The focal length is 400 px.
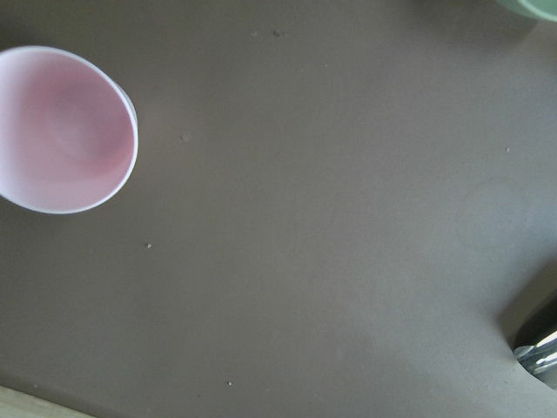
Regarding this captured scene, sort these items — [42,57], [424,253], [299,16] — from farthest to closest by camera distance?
[424,253] → [299,16] → [42,57]

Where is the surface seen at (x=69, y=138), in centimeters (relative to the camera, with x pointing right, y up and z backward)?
(-13.8, 4.6, -26.4)

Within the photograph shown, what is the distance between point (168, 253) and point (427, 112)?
225mm

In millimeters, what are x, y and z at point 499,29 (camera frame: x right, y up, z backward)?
(165, 134, -300)

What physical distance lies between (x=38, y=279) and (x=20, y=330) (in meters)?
0.045

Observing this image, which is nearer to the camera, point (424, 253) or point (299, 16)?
point (299, 16)

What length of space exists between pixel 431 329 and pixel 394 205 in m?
0.134

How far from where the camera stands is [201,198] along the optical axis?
29.5 centimetres

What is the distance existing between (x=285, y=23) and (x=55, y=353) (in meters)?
0.298

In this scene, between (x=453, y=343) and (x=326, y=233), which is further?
(x=453, y=343)

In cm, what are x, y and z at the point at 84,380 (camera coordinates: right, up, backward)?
(-15.6, -13.9, -32.2)

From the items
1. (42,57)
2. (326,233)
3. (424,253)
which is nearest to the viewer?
(42,57)

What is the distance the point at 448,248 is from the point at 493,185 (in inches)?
2.56

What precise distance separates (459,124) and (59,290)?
1.080 ft

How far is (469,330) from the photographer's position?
15.22 inches

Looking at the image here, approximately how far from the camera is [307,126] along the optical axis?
0.294 metres

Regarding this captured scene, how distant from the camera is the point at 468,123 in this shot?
0.319m

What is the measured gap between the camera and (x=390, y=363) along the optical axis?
380mm

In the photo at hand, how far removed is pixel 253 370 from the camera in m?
0.351

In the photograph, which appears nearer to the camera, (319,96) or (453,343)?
(319,96)

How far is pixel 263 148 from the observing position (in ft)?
0.960

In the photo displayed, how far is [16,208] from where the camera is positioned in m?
0.271

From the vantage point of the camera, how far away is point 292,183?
1.002 feet
